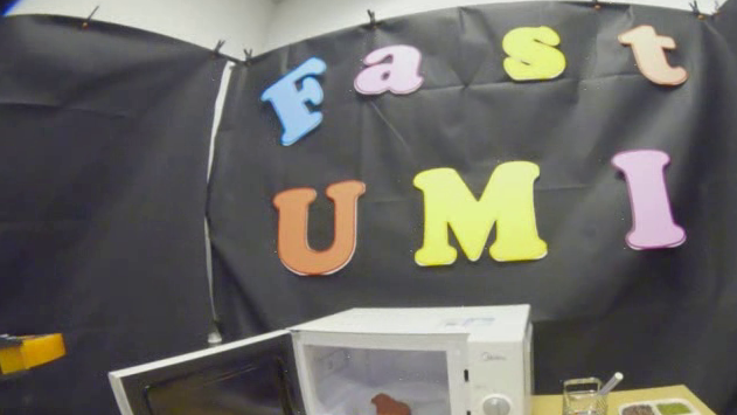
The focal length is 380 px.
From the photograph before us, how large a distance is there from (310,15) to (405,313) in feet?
6.073

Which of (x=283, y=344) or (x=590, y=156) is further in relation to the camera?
(x=590, y=156)

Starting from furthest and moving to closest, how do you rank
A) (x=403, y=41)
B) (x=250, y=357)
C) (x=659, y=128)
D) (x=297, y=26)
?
(x=297, y=26) > (x=403, y=41) > (x=659, y=128) > (x=250, y=357)

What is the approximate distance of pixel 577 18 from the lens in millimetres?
972

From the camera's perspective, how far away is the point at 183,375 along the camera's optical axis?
0.426 metres

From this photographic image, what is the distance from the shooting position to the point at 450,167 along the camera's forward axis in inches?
40.54

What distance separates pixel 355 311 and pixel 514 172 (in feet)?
1.916

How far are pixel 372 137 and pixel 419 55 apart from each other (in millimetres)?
370

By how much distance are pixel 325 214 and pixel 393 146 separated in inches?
12.10

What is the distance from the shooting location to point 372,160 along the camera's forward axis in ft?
3.688

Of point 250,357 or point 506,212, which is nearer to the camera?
point 250,357

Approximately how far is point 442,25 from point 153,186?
3.972 feet

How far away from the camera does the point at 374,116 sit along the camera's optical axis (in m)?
1.166

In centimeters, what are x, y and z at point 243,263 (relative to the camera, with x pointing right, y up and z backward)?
(-41.7, -19.0, -117.2)

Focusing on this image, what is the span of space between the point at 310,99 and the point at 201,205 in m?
0.567

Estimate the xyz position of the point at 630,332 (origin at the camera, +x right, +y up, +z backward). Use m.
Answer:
(0.645, -0.335, -0.708)

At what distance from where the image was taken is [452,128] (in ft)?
3.446

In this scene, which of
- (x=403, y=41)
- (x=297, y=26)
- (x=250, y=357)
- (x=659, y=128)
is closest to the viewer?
(x=250, y=357)

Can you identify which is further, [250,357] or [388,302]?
[388,302]

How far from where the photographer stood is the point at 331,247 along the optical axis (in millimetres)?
1111

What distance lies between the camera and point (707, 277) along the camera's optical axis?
636mm

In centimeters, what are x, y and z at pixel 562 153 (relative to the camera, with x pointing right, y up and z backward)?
(50.9, 18.5, -90.4)

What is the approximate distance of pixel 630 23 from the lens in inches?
34.80
